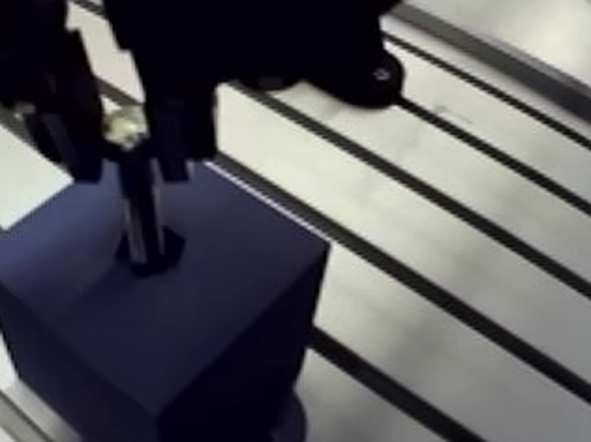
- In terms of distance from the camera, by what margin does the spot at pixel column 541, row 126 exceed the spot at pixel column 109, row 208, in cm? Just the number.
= 17.0
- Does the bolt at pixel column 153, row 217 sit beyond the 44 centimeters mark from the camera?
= no
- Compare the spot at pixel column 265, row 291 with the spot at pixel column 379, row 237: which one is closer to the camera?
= spot at pixel column 265, row 291
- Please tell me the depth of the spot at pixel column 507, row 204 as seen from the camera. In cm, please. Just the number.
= 33.2
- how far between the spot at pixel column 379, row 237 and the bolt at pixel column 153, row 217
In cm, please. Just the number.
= 14.4
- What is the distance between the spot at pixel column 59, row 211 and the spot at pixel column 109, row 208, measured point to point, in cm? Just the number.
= 1.5
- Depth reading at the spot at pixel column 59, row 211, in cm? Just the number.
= 20.5
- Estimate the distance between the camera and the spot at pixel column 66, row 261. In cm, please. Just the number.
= 19.4
